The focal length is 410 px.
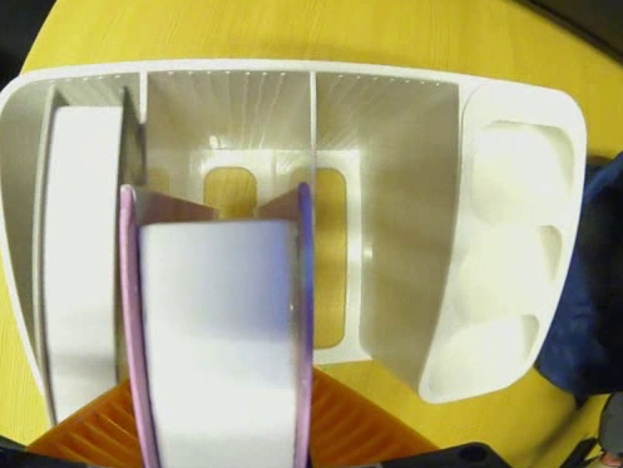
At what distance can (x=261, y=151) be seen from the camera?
13.65 inches

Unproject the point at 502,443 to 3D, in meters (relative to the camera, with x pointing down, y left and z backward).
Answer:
(0.335, -0.286, -0.449)

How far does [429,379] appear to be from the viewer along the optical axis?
24.1 centimetres

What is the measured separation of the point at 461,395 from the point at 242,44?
38.8cm

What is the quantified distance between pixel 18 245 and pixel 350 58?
346 millimetres

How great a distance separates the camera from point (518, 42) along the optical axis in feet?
1.331

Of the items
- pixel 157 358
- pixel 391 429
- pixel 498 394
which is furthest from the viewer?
pixel 498 394

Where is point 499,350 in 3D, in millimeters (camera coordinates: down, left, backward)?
(94, -137, -254)

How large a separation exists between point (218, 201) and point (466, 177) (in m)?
0.217

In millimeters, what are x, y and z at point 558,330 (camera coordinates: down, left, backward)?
(139, -312, -417)

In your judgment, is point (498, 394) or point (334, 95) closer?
point (334, 95)

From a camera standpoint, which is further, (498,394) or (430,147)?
(498,394)

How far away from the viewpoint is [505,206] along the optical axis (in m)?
0.224

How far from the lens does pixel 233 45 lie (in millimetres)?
342

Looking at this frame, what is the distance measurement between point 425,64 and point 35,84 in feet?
1.210

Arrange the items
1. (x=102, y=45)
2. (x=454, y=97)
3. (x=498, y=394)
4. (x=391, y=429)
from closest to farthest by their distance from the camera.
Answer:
(x=391, y=429)
(x=454, y=97)
(x=102, y=45)
(x=498, y=394)

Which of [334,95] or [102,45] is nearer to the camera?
[334,95]

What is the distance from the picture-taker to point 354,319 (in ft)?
1.277

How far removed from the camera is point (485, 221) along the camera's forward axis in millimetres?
221

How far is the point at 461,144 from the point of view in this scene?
207 millimetres

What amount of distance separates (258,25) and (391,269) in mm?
288

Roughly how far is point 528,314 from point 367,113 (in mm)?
192

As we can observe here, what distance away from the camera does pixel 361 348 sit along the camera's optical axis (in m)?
0.380
